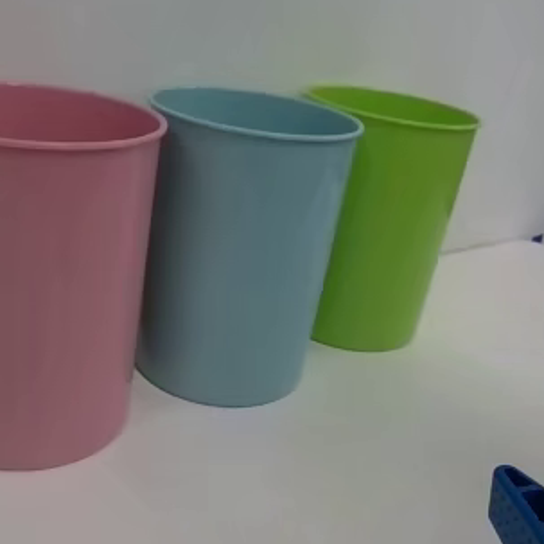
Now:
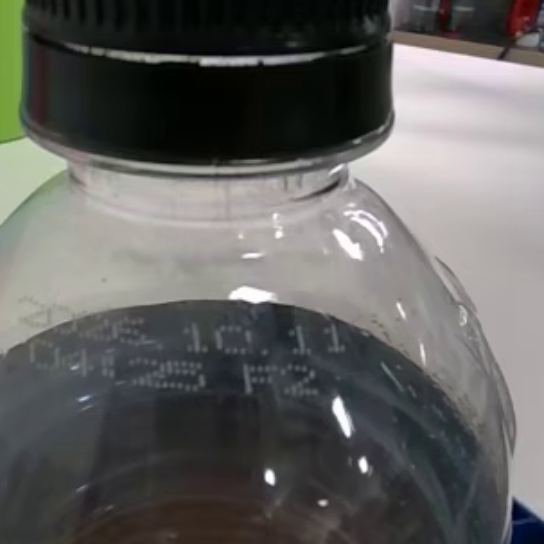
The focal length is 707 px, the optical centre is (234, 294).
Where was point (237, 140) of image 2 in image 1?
out of view
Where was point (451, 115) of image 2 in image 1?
out of view
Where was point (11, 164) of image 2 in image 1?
[386, 374]
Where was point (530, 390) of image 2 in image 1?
out of view
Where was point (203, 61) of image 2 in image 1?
out of view
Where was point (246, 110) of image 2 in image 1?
out of view
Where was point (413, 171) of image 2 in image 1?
out of view
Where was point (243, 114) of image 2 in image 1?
out of view
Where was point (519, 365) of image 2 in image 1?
out of view
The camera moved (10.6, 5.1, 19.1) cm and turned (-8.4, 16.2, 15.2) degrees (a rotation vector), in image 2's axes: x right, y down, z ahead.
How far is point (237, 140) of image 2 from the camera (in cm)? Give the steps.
In image 1: out of view, so can't triangulate
Depth ≈ 8.5 cm
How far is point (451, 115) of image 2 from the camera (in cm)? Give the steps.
In image 1: out of view, so can't triangulate
Depth ≈ 61.2 cm
